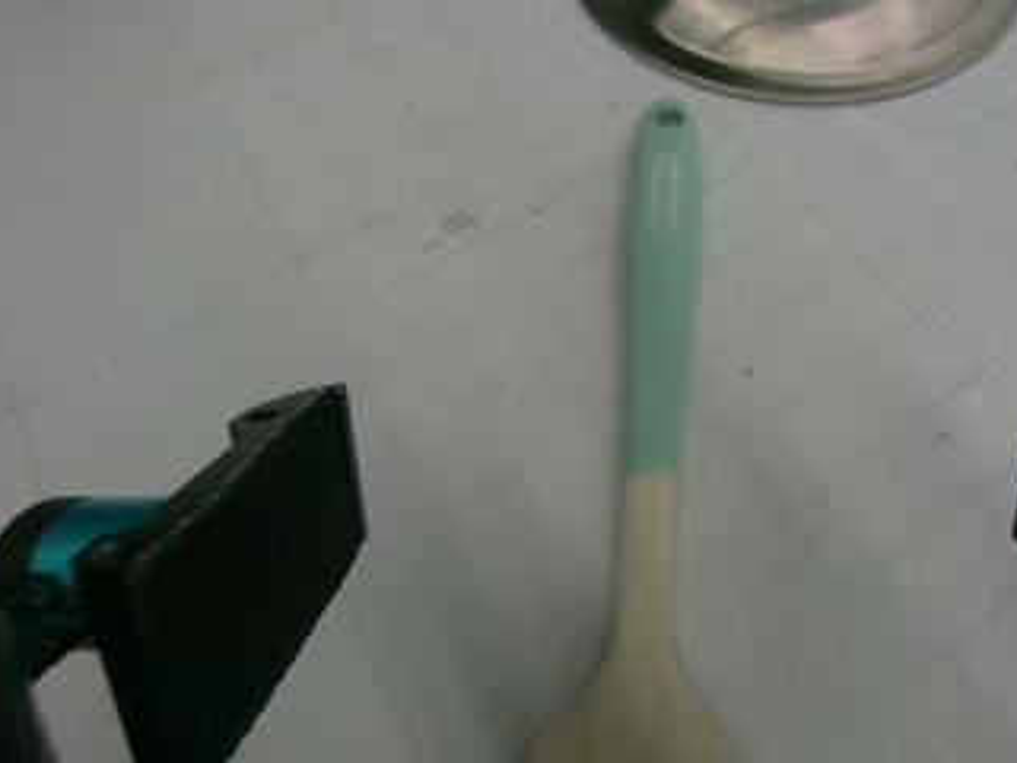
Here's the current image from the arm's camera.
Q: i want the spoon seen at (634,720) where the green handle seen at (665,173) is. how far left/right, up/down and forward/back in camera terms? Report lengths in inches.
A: 0.4 in to the right, 4.6 in up, 2.1 in forward
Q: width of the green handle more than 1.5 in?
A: no
